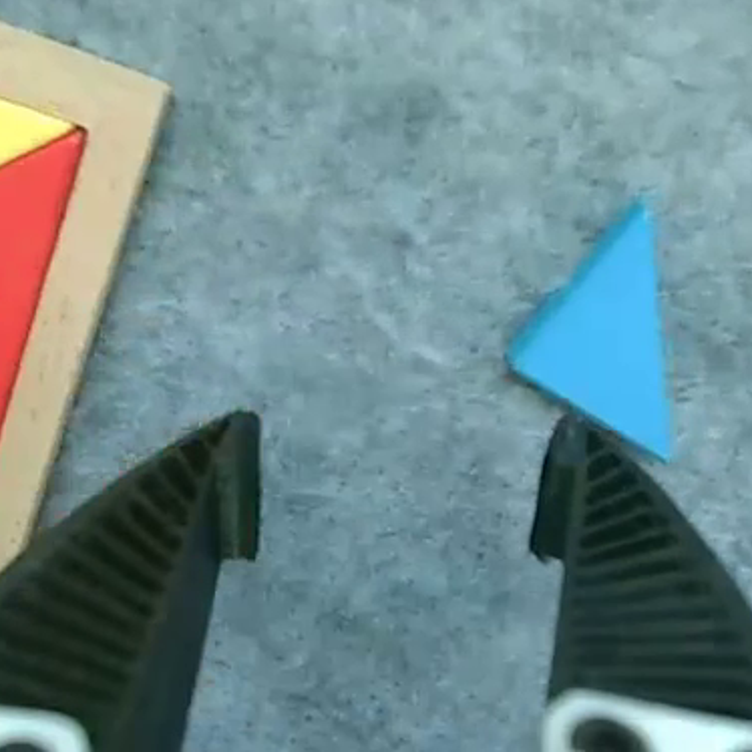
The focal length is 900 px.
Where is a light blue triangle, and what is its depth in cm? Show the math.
Pixel: (608, 340)
Opposite edges: (512, 343), (662, 329)
Apparent size = √((662 − 512)² + (343 − 329)²) = 151 px
Real size ≈ 2.4 cm
Depth = focal length × real size / apparent size = 900 × 2.4 / 151 = 14.3 cm
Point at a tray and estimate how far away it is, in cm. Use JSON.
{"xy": [105, 280], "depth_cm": 14.5}
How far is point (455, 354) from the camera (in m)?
0.158
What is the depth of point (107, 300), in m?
0.155
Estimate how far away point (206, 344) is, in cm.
15.8
